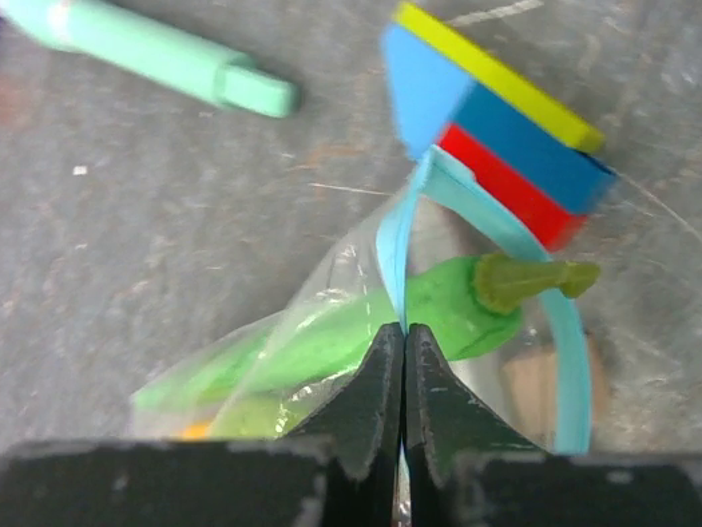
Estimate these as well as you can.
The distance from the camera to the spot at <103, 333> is 441 millimeters.
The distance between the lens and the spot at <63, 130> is 448 millimeters.
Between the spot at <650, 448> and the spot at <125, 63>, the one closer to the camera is the spot at <650, 448>.
